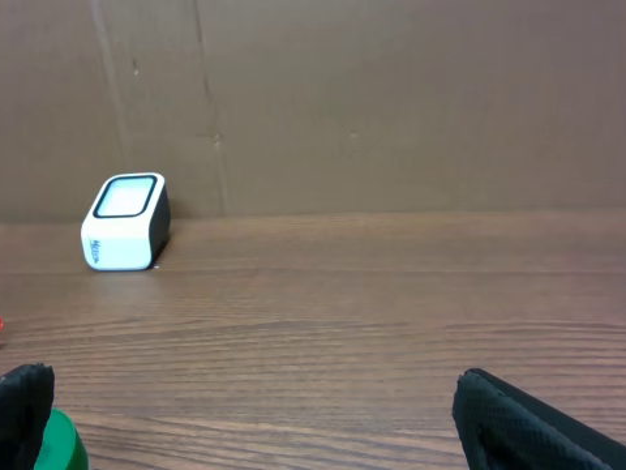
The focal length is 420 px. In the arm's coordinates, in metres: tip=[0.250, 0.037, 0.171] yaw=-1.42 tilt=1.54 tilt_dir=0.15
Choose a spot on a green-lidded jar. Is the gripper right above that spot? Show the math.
Green-lidded jar: pixel (56, 444)
Going straight down, the gripper lands: below the picture
Offset right in the picture ≈ -0.107 m
Offset up in the picture ≈ 0.069 m
Picture right, in the arm's axes = (cos(yaw), sin(yaw)) = (cos(-1.42), sin(-1.42)) = (0.150, -0.989)
Picture up, in the arm's axes = (-sin(yaw), cos(yaw)) = (0.989, 0.150)
Move = offset right · picture right + offset up · picture up = -0.107 · (0.150, -0.989) + 0.069 · (0.989, 0.150) = (0.052, 0.116) m
Target = tip + move = (0.250, 0.037) + (0.052, 0.116) = (0.302, 0.153) m
Length of the move = √(0.052² + 0.116²) = 0.127 m
Lined up (within 0.02 m)? 0.127 ≥ 0.02, so no
